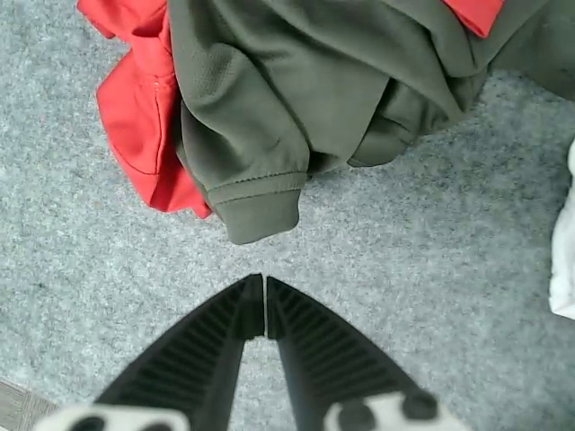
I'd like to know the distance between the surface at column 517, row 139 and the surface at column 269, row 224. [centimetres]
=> 14.6 cm
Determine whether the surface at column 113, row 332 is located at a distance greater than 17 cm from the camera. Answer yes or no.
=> Yes
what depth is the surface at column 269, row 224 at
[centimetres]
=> 17.1 cm
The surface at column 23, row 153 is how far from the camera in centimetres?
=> 26.6 cm
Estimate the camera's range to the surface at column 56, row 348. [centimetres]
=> 27.7 cm
